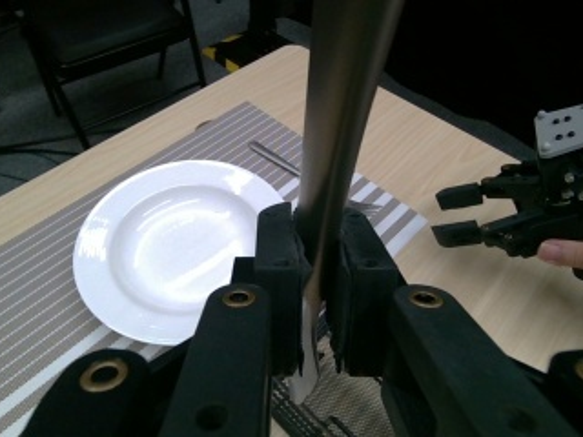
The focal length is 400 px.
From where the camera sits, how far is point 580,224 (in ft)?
0.999

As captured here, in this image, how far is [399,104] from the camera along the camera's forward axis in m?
0.583

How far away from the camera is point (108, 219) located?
0.391 meters

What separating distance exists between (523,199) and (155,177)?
1.197 feet

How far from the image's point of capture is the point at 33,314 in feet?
1.178

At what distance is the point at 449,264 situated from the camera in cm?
42.1

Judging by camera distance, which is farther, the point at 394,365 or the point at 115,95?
the point at 115,95

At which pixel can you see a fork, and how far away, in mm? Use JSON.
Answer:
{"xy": [283, 162], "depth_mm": 494}

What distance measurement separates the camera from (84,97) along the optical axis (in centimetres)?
150.0

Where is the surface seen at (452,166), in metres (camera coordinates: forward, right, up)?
(0.511, 0.205, 0.066)

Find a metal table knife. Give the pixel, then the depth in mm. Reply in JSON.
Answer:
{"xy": [341, 110], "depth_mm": 64}

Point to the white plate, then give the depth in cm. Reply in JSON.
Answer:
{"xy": [164, 246], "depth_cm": 40.3}

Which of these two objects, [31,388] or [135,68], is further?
[135,68]

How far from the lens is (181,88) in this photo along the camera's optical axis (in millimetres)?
1554

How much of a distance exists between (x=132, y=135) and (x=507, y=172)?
441 mm

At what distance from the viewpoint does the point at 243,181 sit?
43.2 centimetres

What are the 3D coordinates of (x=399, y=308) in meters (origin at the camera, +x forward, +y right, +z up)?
(0.070, 0.019, -0.016)

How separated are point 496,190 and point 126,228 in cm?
36.7

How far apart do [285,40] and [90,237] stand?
54.17 inches
